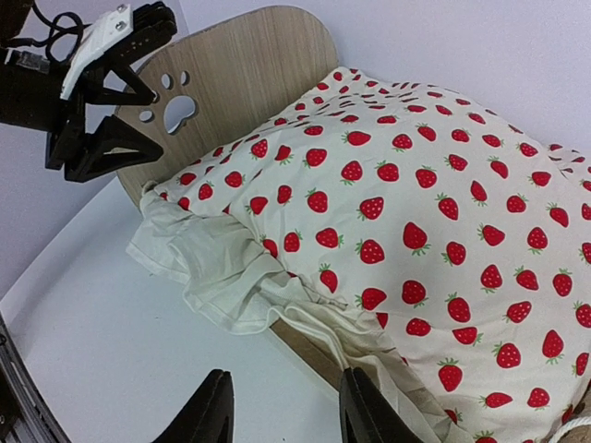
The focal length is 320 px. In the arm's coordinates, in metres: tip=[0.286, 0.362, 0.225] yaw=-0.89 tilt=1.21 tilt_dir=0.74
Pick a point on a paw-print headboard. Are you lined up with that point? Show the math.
Paw-print headboard: pixel (236, 71)
Spot straight below the gripper: (328, 432)
Gap right in the picture ≈ -0.062 m
Gap up in the picture ≈ 0.362 m
Picture right, in the arm's axes = (cos(yaw), sin(yaw)) = (cos(-0.89), sin(-0.89)) = (0.629, -0.777)
Picture up, in the arm's axes = (-sin(yaw), cos(yaw)) = (0.777, 0.629)
Move = gap right · picture right + gap up · picture up = -0.062 · (0.629, -0.777) + 0.362 · (0.777, 0.629) = (0.242, 0.276) m
Target = tip + move = (0.286, 0.362) + (0.242, 0.276) = (0.528, 0.638) m
Length of the move = √(0.242² + 0.276²) = 0.367 m
Lined up (within 0.02 m)? 0.367 ≥ 0.02, so no
